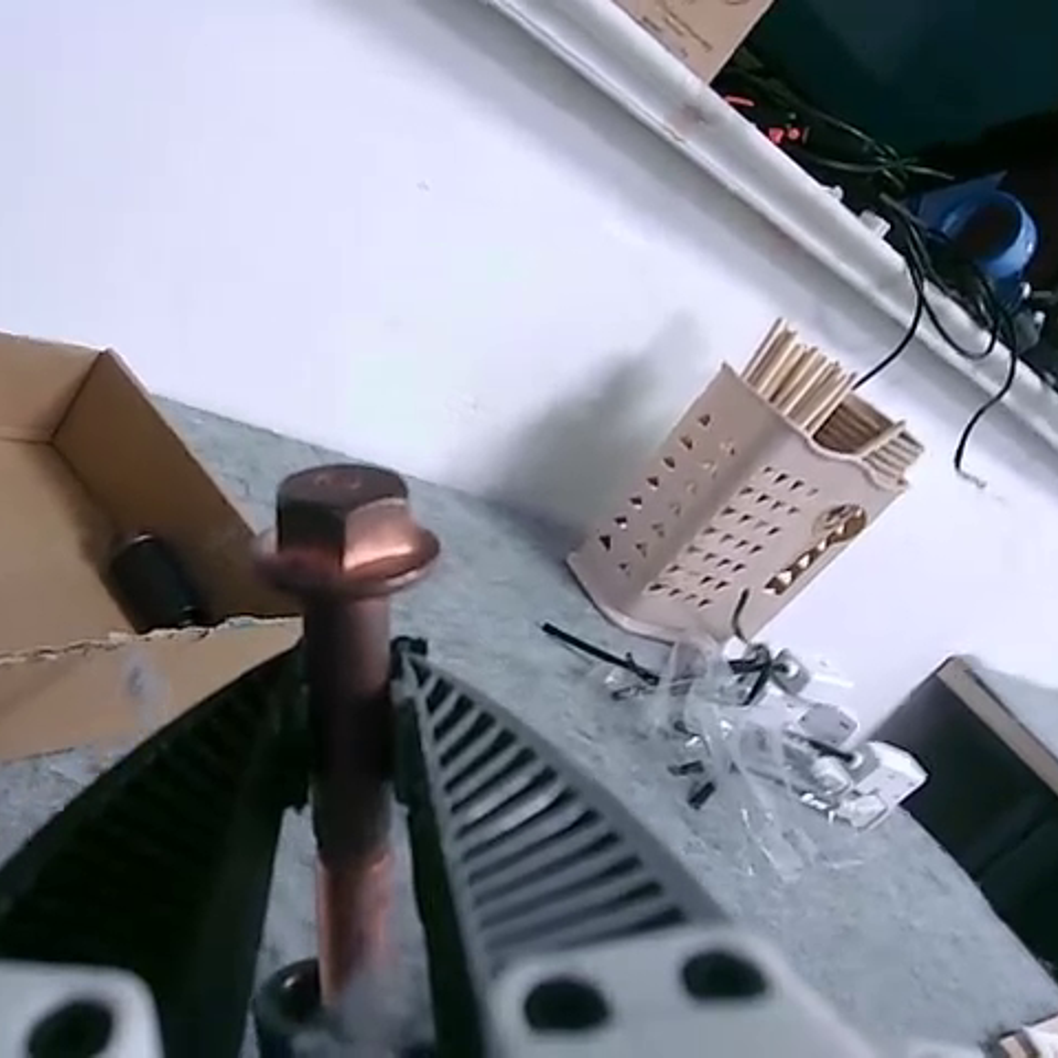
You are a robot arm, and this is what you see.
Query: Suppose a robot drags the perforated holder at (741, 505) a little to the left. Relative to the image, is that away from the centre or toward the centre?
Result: toward the centre
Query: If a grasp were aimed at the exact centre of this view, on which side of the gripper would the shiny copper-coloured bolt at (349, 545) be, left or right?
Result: left
